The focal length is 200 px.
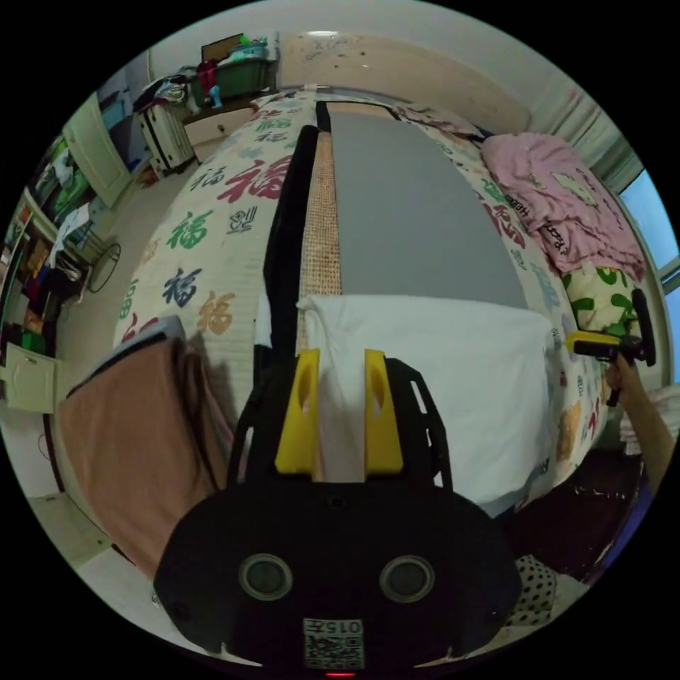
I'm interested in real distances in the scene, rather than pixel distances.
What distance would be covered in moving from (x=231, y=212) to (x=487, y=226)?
77.2 cm

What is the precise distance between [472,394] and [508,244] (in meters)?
0.571

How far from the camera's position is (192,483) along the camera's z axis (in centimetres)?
17.2

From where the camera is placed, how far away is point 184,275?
1.132ft

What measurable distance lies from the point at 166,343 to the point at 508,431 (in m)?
0.662

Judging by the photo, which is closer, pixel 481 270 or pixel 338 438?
pixel 338 438

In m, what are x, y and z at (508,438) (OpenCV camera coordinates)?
(0.394, 0.217, 0.341)

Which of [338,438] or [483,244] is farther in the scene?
[483,244]

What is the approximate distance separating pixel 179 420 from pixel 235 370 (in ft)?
0.469

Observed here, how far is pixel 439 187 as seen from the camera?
0.494 meters

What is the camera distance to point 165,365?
0.182 m

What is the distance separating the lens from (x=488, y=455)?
1.075ft

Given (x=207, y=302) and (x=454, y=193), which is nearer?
(x=207, y=302)

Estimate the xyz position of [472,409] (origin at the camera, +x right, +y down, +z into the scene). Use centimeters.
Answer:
(26.7, 12.7, 34.2)

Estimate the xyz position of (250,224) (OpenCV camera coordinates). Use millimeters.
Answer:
(-208, -277, 372)

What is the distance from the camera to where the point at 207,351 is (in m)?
0.317

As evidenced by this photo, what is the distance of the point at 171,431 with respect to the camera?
0.575 feet

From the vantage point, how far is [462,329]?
373 mm

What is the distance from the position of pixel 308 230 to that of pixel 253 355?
287mm

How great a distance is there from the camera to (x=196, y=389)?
0.711ft

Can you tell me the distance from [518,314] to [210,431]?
0.723 meters
